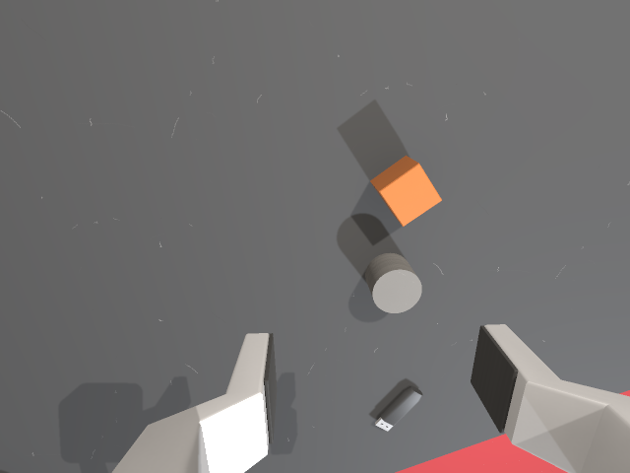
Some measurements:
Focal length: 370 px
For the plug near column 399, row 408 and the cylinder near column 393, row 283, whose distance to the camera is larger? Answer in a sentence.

Comparing the plug near column 399, row 408 with the cylinder near column 393, row 283, the object at greater depth is the plug.

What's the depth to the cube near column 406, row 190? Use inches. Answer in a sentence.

The z-distance from the camera to the cube near column 406, row 190 is 8.9 in.

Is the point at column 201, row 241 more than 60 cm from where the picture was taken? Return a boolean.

False

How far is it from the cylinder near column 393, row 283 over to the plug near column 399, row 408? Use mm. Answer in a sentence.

Measured in 3D, the distance from the cylinder near column 393, row 283 to the plug near column 399, row 408 is 135 mm.

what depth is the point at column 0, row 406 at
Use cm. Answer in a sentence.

The estimated depth of the point at column 0, row 406 from the camera is 30.3 cm.

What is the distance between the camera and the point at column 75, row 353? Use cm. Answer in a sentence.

Relative to the camera, the point at column 75, row 353 sits at a depth of 28.9 cm.

